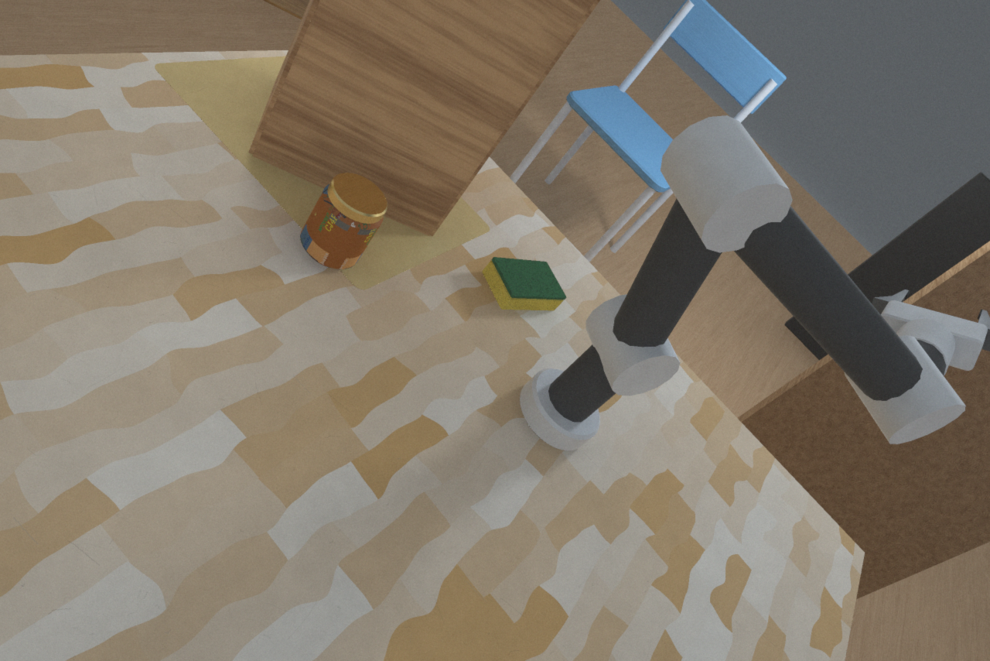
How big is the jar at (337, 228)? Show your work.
Physical size ≈ 11.3 cm
Edges: (317, 262), (368, 180)
Size in pixels = sqrt((368 - 317)^2 + (262 - 180)^2) = 97 px
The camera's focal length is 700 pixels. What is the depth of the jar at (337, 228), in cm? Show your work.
Depth = focal length * physical size / size in pixels = 700 * 11.3 / 97 = 81.5 cm
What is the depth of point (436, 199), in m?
0.949
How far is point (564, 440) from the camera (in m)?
0.853
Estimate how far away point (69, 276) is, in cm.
64.7
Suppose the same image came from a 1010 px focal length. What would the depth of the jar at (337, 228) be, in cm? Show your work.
Depth = focal length * physical size / size in pixels = 1010 * 11.3 / 97 = 117.7 cm
